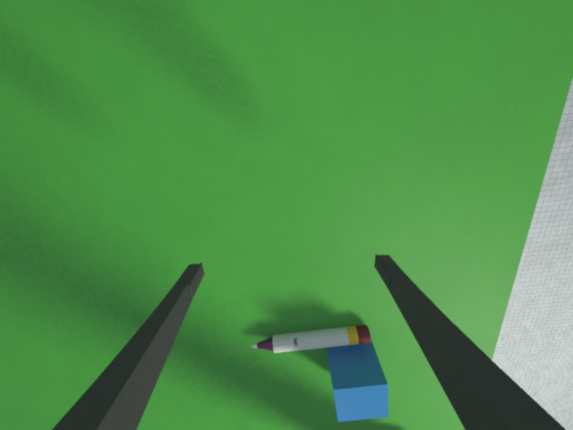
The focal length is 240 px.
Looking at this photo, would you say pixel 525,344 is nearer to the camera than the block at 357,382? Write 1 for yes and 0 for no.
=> 0
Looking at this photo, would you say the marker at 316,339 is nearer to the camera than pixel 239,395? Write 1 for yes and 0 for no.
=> 1
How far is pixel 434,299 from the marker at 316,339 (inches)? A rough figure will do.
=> roughly 4 inches
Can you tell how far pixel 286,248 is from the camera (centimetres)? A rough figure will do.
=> roughly 20 centimetres
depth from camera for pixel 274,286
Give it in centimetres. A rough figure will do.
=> roughly 22 centimetres
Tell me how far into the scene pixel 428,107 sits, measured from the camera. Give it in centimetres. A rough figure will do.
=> roughly 16 centimetres
